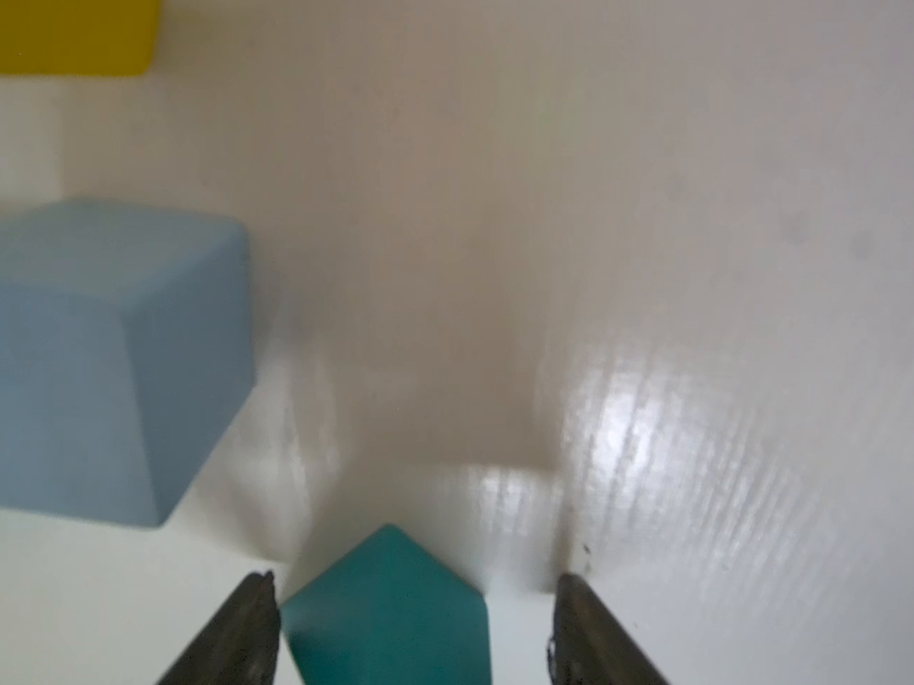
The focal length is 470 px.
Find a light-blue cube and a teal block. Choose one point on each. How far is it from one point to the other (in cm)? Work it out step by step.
Light-blue cube: at (59, 328), depth ≈ 4.8 cm
Teal block: at (361, 634), depth ≈ 7.7 cm
Difference across the image ≈ 5.4 cm
Depth difference = 7.7 - 4.8 = 2.9 cm
Distance = √(difference across the image² + depth difference²) = √(5.4² + 2.9²) = 6.1 cm
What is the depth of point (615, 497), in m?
0.088
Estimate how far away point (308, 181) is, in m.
0.068
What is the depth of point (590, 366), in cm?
7.7
